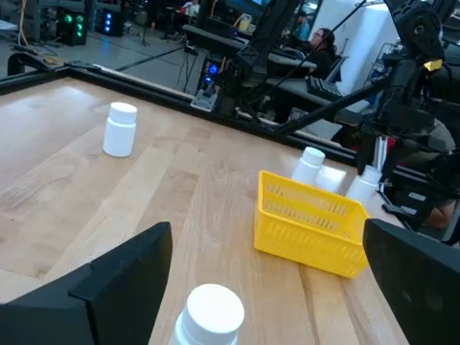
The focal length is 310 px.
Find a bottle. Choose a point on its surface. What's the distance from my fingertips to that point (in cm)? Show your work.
Where the fingertips would meet: pixel (266, 230), depth ≈ 11.0 cm
Bottle: pixel (210, 320), depth ≈ 17.4 cm
Forward = object depth - fingertip depth = 17.4 - 11.0 = 6.4 cm
Right of the fingertips ≈ -2.5 cm
Down from the fingertips ≈ 6.2 cm
Distance = sqrt(forward^2 + right^2 + down^2) = sqrt(6.4^2 + (-2.5)^2 + 6.2^2) = 9.3 cm
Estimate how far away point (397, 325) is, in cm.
31.4
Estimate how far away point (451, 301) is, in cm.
6.8
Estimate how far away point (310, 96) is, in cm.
102.2
